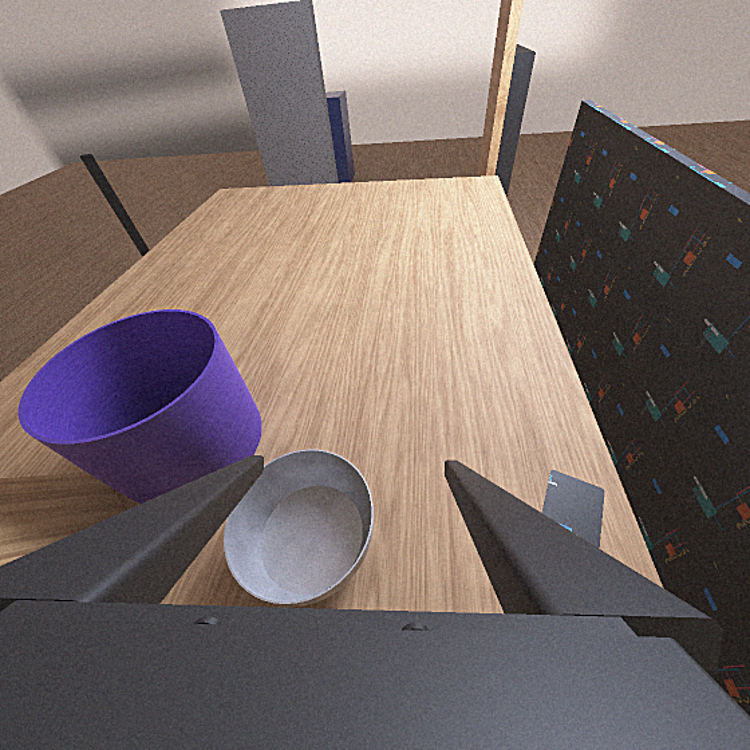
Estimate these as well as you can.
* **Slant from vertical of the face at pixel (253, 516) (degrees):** 20
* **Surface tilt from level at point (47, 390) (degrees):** 90
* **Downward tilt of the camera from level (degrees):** 47
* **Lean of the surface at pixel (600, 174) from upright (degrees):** 0
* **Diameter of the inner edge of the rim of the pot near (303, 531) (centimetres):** 13.3
